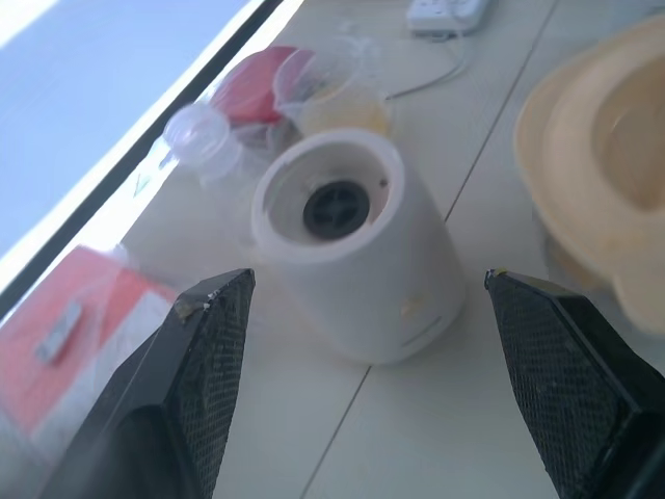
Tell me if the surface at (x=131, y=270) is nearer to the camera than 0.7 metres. yes
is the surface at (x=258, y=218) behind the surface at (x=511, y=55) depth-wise no
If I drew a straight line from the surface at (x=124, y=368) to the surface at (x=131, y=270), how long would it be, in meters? approx 0.413 metres
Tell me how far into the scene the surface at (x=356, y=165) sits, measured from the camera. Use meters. Looks like 0.261 metres.
